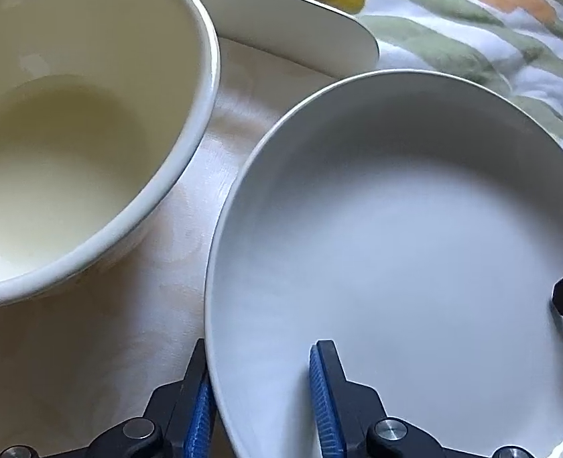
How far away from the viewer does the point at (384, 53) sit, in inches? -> 16.2
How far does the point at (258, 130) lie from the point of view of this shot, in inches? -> 6.1
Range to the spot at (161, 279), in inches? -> 5.2
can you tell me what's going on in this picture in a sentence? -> a gripper with blue-ridged fingers is at the edge of a round white dish, with other pale dishware and a patterned cloth around it on a light surface.
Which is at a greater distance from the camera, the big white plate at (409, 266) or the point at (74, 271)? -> big white plate at (409, 266)
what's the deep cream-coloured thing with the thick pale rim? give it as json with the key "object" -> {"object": "bowl"}
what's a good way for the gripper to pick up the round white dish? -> put one finger on each side of its rim, close gently and keep it level while lifting.
